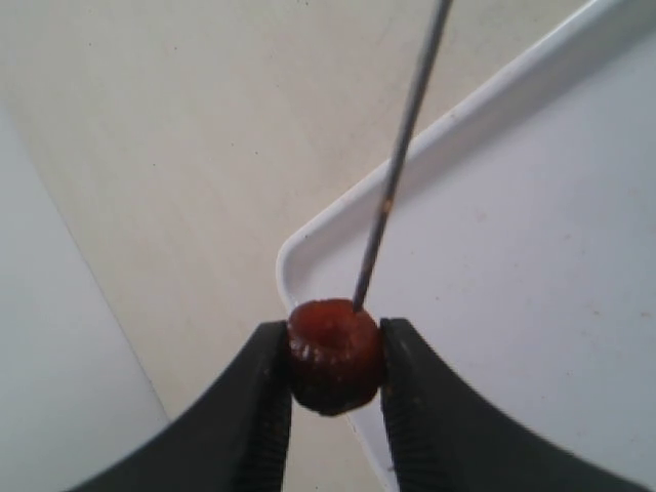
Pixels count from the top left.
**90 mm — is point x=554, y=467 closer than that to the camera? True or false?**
True

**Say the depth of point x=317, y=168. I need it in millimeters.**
From where the picture was taken, point x=317, y=168 is about 263 mm away.

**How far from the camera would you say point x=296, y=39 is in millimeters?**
Point x=296, y=39 lies at roughly 253 mm from the camera.

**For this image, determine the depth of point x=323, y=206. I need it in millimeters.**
In camera coordinates, point x=323, y=206 has a depth of 267 mm.

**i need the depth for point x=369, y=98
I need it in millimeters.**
The range from the camera to point x=369, y=98 is 234 mm.

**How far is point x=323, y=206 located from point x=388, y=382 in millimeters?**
Measured point to point, point x=323, y=206 and point x=388, y=382 are 168 mm apart.

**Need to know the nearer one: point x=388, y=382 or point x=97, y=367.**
In the comparison between point x=388, y=382 and point x=97, y=367, the closer to the camera is point x=388, y=382.

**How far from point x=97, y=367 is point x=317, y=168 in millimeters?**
The direct distance between point x=317, y=168 and point x=97, y=367 works out to 288 mm.

